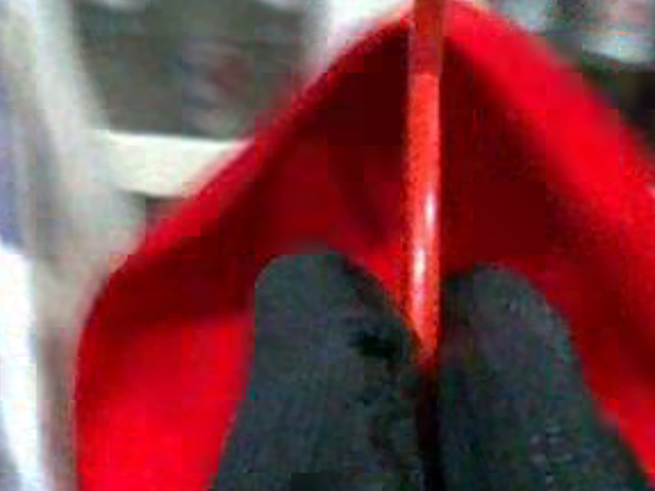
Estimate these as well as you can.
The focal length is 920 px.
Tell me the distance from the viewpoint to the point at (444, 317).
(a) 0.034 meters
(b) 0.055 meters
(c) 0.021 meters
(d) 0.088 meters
(d)
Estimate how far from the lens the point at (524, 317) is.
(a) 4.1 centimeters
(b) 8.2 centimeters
(b)
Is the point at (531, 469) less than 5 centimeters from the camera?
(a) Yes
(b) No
(b)
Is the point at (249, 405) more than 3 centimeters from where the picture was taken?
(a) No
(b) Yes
(b)
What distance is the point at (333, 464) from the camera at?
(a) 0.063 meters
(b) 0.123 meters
(a)
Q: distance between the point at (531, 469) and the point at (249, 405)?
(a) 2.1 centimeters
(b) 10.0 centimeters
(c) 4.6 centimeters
(a)
